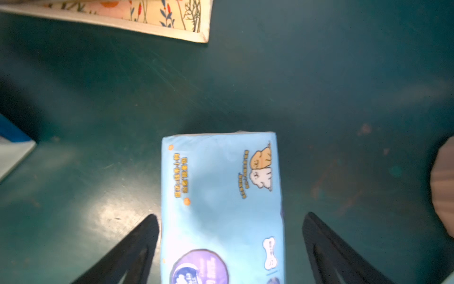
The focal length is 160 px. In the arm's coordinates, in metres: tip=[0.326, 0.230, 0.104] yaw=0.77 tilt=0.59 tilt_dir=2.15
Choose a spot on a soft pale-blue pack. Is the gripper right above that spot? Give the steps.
Soft pale-blue pack: at (221, 196)
Spot straight below the gripper: (223, 214)
Error right in the picture ≈ -0.002 m
Error up in the picture ≈ 0.011 m
Picture right, in the arm's axes = (cos(yaw), sin(yaw)) = (cos(0.77), sin(0.77)) = (0.718, 0.696)
Picture up, in the arm's axes = (-sin(yaw), cos(yaw)) = (-0.696, 0.718)
Move = error right * picture right + error up * picture up = -0.002 * (0.718, 0.696) + 0.011 * (-0.696, 0.718) = (-0.009, 0.007) m
New position = tip + move = (0.326, 0.230) + (-0.009, 0.007) = (0.317, 0.237) m
Distance to move = sqrt((-0.009)^2 + 0.007^2) = 0.011 m
Lined up (within 0.02 m)? 0.011 < 0.02, so yes
